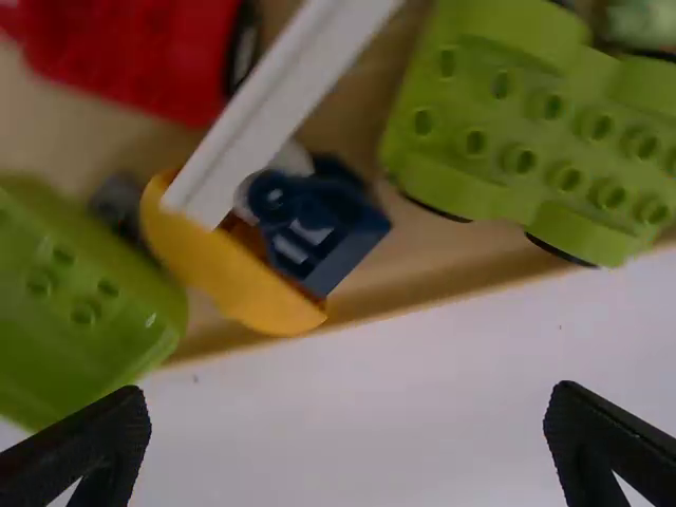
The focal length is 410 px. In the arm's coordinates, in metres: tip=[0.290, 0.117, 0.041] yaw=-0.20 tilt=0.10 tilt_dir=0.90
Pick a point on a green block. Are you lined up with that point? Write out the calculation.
Green block: at (75, 300)
Going straight down, the gripper lands at: (340, 283)
Error right in the picture ≈ -0.074 m
Error up in the picture ≈ 0.015 m (measured in the arm's xy plane; from this camera angle, the point appears below the landing spot)
Picture right, in the arm's axes = (cos(yaw), sin(yaw)) = (cos(-0.20), sin(-0.20)) = (0.980, -0.199)
Picture up, in the arm's axes = (-sin(yaw), cos(yaw)) = (0.199, 0.980)
Move = error right × picture right + error up × picture up = -0.074 × (0.980, -0.199) + 0.015 × (0.199, 0.980) = (-0.070, 0.029) m
Target = tip + move = (0.290, 0.117) + (-0.070, 0.029) = (0.220, 0.146) m
Distance to move = √((-0.070)² + 0.029²) = 0.076 m
Lined up (within 0.02 m)? 0.076 ≥ 0.02, so no
